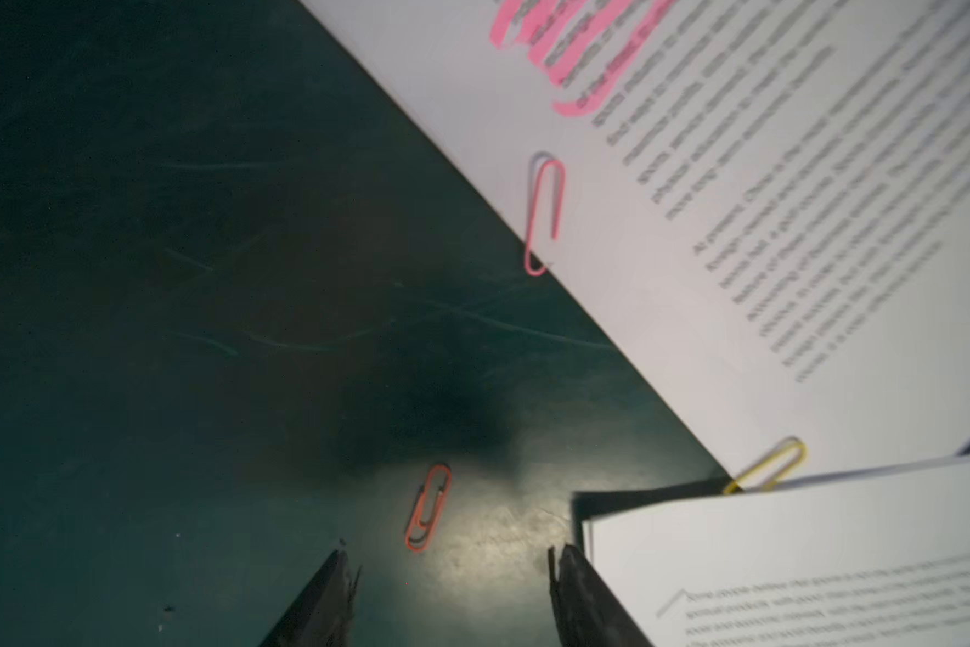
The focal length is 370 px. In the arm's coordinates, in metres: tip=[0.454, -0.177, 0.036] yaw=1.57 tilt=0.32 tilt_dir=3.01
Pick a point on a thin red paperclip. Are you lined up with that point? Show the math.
Thin red paperclip: pixel (554, 163)
Going straight down, the gripper lands at: (451, 505)
Offset right in the picture ≈ 0.029 m
Offset up in the picture ≈ 0.095 m
Picture right, in the arm's axes = (cos(yaw), sin(yaw)) = (cos(1.57), sin(1.57)) = (0.001, 1.000)
Picture up, in the arm's axes = (-sin(yaw), cos(yaw)) = (-1.000, 0.001)
Move = offset right * picture right + offset up * picture up = 0.029 * (0.001, 1.000) + 0.095 * (-1.000, 0.001) = (-0.095, 0.029) m
Target = tip + move = (0.454, -0.177) + (-0.095, 0.029) = (0.359, -0.148) m
Distance to move = sqrt((-0.095)^2 + 0.029^2) = 0.099 m
Lined up (within 0.02 m)? 0.099 >= 0.02, so no
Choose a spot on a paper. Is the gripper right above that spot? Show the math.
Paper: pixel (766, 129)
Going straight down, the gripper lands at: (451, 505)
Offset right in the picture ≈ 0.088 m
Offset up in the picture ≈ 0.104 m
Picture right, in the arm's axes = (cos(yaw), sin(yaw)) = (cos(1.57), sin(1.57)) = (0.001, 1.000)
Picture up, in the arm's axes = (-sin(yaw), cos(yaw)) = (-1.000, 0.001)
Move = offset right * picture right + offset up * picture up = 0.088 * (0.001, 1.000) + 0.104 * (-1.000, 0.001) = (-0.104, 0.088) m
Target = tip + move = (0.454, -0.177) + (-0.104, 0.088) = (0.350, -0.089) m
Distance to move = sqrt((-0.104)^2 + 0.088^2) = 0.136 m
Lined up (within 0.02 m)? 0.136 >= 0.02, so no
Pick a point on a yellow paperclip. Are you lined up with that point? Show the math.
Yellow paperclip: pixel (791, 444)
Going straight down, the gripper lands at: (451, 505)
Offset right in the picture ≈ 0.110 m
Offset up in the picture ≈ 0.017 m
Picture right, in the arm's axes = (cos(yaw), sin(yaw)) = (cos(1.57), sin(1.57)) = (0.001, 1.000)
Picture up, in the arm's axes = (-sin(yaw), cos(yaw)) = (-1.000, 0.001)
Move = offset right * picture right + offset up * picture up = 0.110 * (0.001, 1.000) + 0.017 * (-1.000, 0.001) = (-0.017, 0.110) m
Target = tip + move = (0.454, -0.177) + (-0.017, 0.110) = (0.437, -0.067) m
Distance to move = sqrt((-0.017)^2 + 0.110^2) = 0.111 m
Lined up (within 0.02 m)? 0.111 >= 0.02, so no
